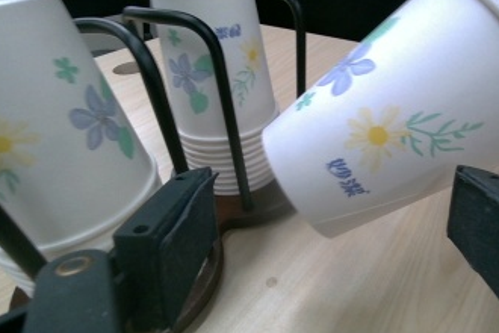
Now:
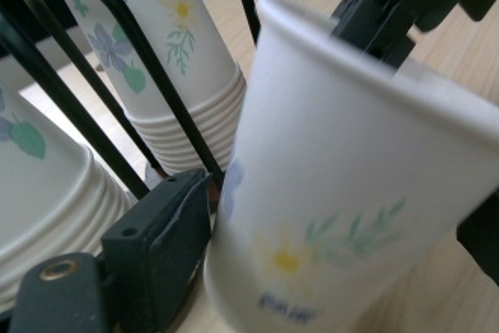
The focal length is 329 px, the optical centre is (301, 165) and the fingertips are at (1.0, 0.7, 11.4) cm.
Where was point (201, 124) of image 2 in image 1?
[242, 149]
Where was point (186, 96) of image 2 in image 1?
[237, 124]
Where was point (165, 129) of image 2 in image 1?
[210, 148]
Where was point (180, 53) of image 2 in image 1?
[242, 89]
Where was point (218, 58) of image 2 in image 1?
[266, 98]
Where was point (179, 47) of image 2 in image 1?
[243, 84]
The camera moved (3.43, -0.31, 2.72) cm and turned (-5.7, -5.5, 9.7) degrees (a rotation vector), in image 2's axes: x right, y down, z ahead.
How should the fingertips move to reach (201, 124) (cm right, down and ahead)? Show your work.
Same point in image 1: (242, 149)
Lens distortion: small
With the camera's turn undone = (242, 149) rotated by (5.7, 5.5, -9.7) degrees = (269, 124)
Parallax in x = 269 − 201 = 68 px
Pixels from centre = 269 − 301 = -32 px
Depth = (focal length × move right − pixels from centre × move ahead) ÷ parallax = (329 × 3.43 − (-32) × 2.72) ÷ 68 = (1128.47 − (-87.04)) ÷ 68 = 1215.51 ÷ 68 = 17.9 cm
Right of the camera = (x − centre x) × depth ÷ focal length = (201 − 301) × 17.9 ÷ 329 = -5.4 cm
Down from the camera = (y − centre y) × depth ÷ focal length = (124 − 165) × 17.9 ÷ 329 = -2.2 cm
From the fingertips = (right, down, depth) − fingertips = (-5.4, -2.2, 17.9) − (1.0, 0.7, 11.4) = (-6.4, -2.9, 6.5) cm
Would the fingertips close on that exact spot? no
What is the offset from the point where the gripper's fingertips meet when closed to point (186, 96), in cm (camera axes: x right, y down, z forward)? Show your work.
Same point in image 1: (237, 124)
Lens distortion: small
With the camera's turn undone = (237, 124) rotated by (5.7, 5.5, -9.7) degrees = (260, 100)
Parallax in x = 260 − 186 = 74 px
Pixels from centre = 260 − 301 = -41 px
Depth = (focal length × move right − pixels from centre × move ahead) ÷ parallax = (329 × 3.43 − (-41) × 2.72) ÷ 74 = (1128.47 − (-111.52)) ÷ 74 = 1239.99 ÷ 74 = 16.8 cm
Right of the camera = (x − centre x) × depth ÷ focal length = (186 − 301) × 16.8 ÷ 329 = -5.9 cm
Down from the camera = (y − centre y) × depth ÷ focal length = (96 − 165) × 16.8 ÷ 329 = -3.5 cm
From the fingertips = (right, down, depth) − fingertips = (-5.9, -3.5, 16.8) − (1.0, 0.7, 11.4) = (-6.9, -4.2, 5.4) cm
Would the fingertips close on that exact spot? no
